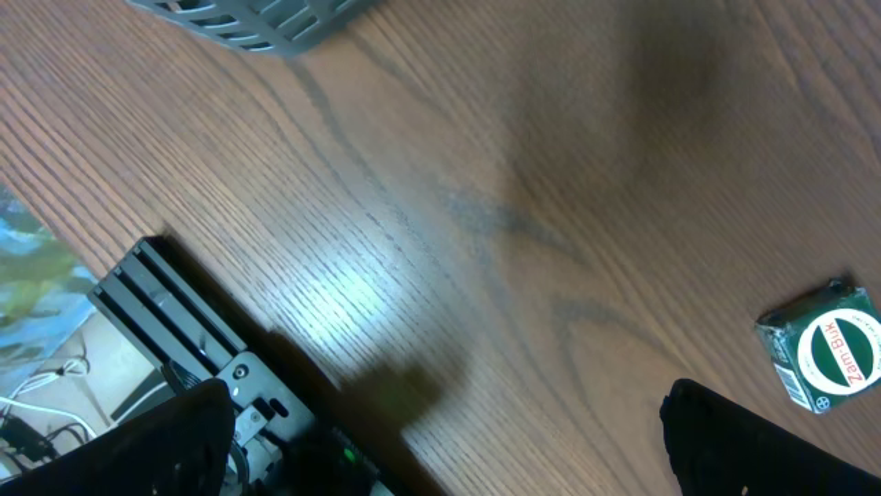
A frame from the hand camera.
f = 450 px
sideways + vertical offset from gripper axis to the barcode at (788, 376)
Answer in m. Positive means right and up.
(0.231, -0.136)

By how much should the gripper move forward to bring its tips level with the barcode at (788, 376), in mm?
159

